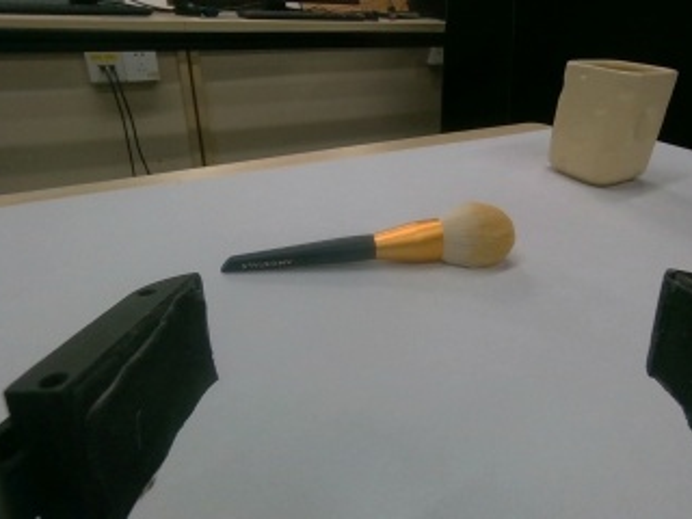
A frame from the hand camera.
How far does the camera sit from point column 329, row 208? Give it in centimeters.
39.7 cm.
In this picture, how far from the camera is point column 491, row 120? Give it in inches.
59.0 in.
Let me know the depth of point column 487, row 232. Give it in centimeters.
30.0 cm.
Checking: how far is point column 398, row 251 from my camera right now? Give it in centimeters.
30.9 cm.
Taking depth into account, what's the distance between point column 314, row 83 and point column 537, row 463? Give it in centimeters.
162.1 cm.
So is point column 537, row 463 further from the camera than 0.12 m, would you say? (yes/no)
Yes.
